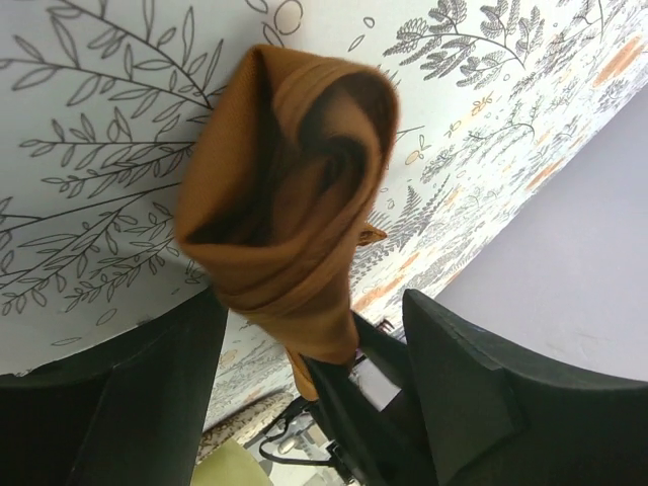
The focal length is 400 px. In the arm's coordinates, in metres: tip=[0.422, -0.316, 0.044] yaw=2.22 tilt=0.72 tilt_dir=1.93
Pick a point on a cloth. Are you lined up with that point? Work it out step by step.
Cloth: at (289, 164)
Spot straight below the gripper: (274, 252)
Offset right in the picture ≈ 0.001 m
Offset up in the picture ≈ 0.064 m
Picture right, in the arm's axes = (cos(yaw), sin(yaw)) = (cos(2.22), sin(2.22)) = (-0.605, 0.797)
Picture up, in the arm's axes = (-sin(yaw), cos(yaw)) = (-0.797, -0.605)
Move = offset right × picture right + offset up × picture up = 0.001 × (-0.605, 0.797) + 0.064 × (-0.797, -0.605) = (-0.052, -0.038) m
Target = tip + move = (0.422, -0.316) + (-0.052, -0.038) = (0.370, -0.354) m
Distance to move = √((-0.052)² + (-0.038)²) = 0.064 m
Lined up (within 0.02 m)? 0.064 ≥ 0.02, so no
